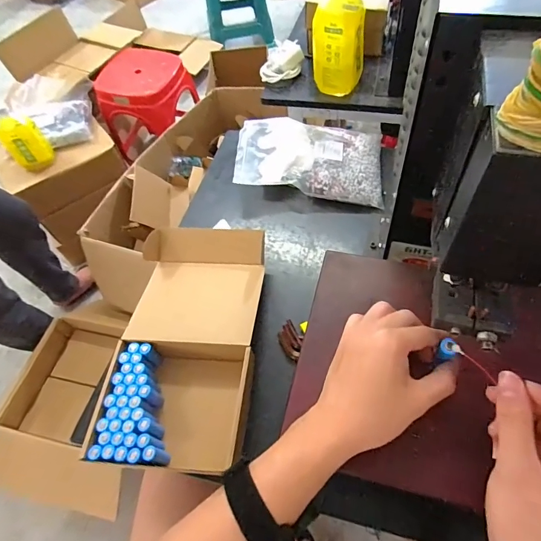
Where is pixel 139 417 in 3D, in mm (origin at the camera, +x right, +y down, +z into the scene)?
(-143, 162, 450)

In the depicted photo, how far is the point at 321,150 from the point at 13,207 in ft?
2.964

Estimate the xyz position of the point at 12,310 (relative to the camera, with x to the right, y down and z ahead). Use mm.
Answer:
(-645, 99, 1026)

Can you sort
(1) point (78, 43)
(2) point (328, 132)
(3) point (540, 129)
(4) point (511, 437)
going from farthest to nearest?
1. (1) point (78, 43)
2. (2) point (328, 132)
3. (4) point (511, 437)
4. (3) point (540, 129)

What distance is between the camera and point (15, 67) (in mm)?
1556

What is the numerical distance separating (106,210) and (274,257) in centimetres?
68.1

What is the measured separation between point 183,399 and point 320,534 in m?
0.727

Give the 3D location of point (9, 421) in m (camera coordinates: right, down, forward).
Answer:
(-0.653, 0.375, 1.045)

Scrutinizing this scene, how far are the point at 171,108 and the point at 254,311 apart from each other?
119.5 cm

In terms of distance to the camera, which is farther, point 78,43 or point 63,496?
point 78,43

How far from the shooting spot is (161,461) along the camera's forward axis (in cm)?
46.3

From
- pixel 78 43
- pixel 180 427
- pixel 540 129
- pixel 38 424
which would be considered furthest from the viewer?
pixel 78 43

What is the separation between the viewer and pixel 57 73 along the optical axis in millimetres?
1423

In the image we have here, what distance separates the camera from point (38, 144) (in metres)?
1.230

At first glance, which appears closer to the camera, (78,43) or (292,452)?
(292,452)

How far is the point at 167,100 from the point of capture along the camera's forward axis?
1.424 meters

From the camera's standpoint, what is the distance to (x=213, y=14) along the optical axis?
2.137m

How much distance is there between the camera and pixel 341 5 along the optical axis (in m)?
0.646

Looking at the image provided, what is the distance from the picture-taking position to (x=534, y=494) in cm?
24.4

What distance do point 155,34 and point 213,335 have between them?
2342 mm

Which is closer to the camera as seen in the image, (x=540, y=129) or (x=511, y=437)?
(x=540, y=129)

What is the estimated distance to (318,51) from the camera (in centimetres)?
66.9

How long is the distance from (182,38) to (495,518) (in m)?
2.562
